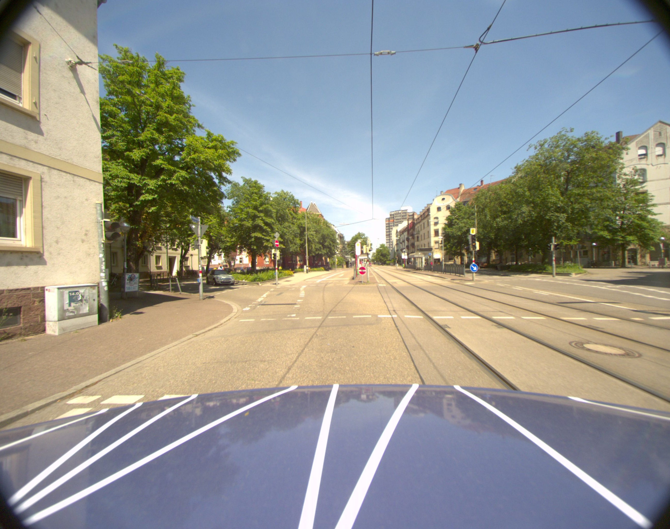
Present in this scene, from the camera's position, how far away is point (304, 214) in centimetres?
4696

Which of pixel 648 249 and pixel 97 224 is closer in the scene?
pixel 97 224

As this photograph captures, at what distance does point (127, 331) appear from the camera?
6.33m

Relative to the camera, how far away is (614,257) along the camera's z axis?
36240 millimetres

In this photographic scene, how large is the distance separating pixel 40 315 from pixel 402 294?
40.8ft

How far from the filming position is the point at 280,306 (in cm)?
1004

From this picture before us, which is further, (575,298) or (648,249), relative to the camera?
(648,249)

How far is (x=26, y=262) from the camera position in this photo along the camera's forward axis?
5129 millimetres

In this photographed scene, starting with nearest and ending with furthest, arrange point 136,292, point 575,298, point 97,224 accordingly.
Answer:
point 97,224 < point 575,298 < point 136,292

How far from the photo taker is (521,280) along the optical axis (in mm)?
18300

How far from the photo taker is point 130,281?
36.9 ft

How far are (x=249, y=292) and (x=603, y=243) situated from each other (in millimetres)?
47849

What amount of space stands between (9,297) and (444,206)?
72.7 m

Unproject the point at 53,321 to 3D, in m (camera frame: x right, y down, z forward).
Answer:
(-6.31, 1.20, 5.24)

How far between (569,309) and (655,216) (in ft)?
128

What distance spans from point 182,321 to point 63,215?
3919mm

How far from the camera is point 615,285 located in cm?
1442

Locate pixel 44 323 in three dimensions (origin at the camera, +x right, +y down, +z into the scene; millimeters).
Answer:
(-6530, 1256, 5255)

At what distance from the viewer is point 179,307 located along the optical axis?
33.9 ft

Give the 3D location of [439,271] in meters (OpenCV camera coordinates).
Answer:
(12.24, 0.57, 27.89)

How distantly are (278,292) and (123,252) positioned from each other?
949 centimetres

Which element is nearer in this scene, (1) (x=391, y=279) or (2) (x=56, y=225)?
(2) (x=56, y=225)

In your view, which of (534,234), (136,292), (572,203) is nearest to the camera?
(136,292)
